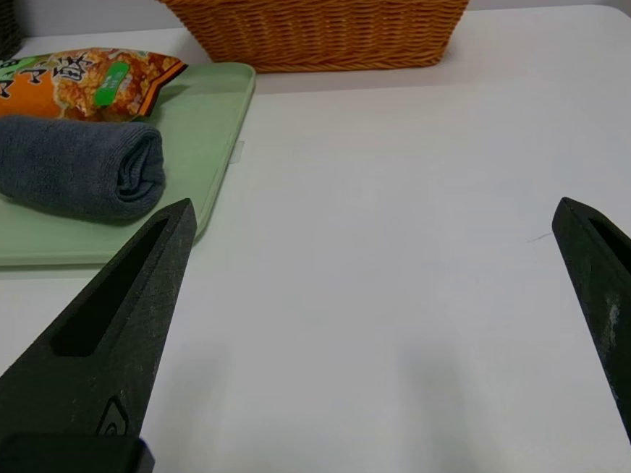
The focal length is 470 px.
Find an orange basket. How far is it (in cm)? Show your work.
Location: (275, 19)
Edge pixels: (181, 20), (457, 20)
Span in pixels = 457 - 181 = 276 px
Actual span ≈ 24.2 cm
Depth = focal length * actual span / span in pixels = 470 * 24.2 / 276 = 41.2 cm
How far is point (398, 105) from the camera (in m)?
0.39
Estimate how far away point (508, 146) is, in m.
0.33
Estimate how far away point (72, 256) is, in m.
0.27
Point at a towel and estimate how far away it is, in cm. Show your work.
Location: (76, 168)
Edge pixels: (70, 215), (76, 121)
Span in pixels = sqrt((76 - 70)^2 + (215 - 121)^2) = 94 px
Actual span ≈ 5.8 cm
Depth = focal length * actual span / span in pixels = 470 * 5.8 / 94 = 29.0 cm
